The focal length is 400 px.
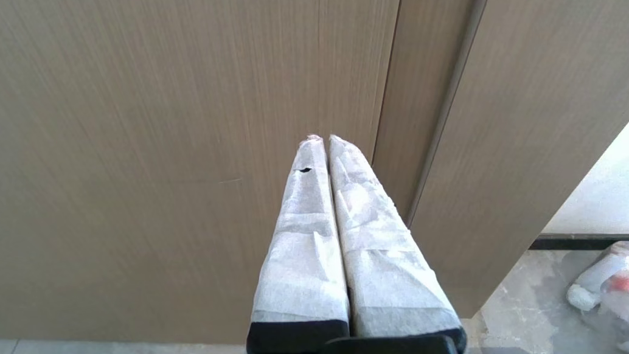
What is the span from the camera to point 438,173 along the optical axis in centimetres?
45.4

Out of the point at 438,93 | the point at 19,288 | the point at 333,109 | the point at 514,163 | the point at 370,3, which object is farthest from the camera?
the point at 19,288

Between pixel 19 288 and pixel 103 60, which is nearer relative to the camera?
pixel 103 60

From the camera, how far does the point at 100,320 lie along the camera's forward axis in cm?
62.8

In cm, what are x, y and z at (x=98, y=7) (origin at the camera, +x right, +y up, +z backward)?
(-14.0, 10.9, -24.4)

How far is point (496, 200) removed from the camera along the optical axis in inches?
19.37

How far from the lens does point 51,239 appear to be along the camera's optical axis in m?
0.449

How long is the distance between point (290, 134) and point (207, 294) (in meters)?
0.330

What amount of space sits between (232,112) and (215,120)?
0.70 inches

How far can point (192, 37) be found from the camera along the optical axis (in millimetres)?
262

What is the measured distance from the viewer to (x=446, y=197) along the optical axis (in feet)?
1.596

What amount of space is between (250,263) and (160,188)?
16.2cm

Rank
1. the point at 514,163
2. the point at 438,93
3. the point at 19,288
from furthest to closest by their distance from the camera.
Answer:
the point at 19,288, the point at 514,163, the point at 438,93

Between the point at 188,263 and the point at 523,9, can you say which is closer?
the point at 523,9

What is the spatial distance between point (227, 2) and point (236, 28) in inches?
0.71

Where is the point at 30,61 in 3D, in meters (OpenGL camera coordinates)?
(-0.206, 0.084, -0.271)

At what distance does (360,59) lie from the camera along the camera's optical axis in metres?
0.277

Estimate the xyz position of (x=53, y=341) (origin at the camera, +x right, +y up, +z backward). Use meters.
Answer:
(-0.481, -0.304, -0.701)

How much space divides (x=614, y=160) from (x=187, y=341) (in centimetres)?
80.0

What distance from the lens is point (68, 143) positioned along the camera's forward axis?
33.3 cm

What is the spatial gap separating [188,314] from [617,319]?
761mm

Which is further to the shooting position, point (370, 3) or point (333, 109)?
point (333, 109)

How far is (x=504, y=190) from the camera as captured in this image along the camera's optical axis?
478 mm
